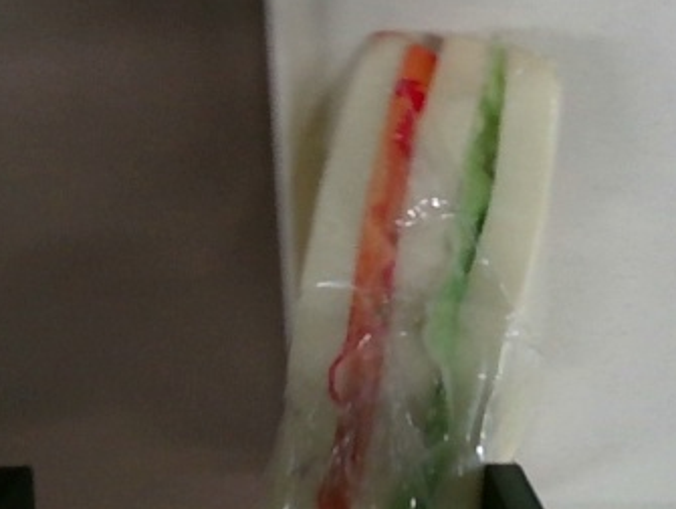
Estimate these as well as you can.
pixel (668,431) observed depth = 24 centimetres
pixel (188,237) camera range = 23 centimetres
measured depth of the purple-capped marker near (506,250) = Not in this picture
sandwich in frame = Y
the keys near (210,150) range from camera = No keys in view
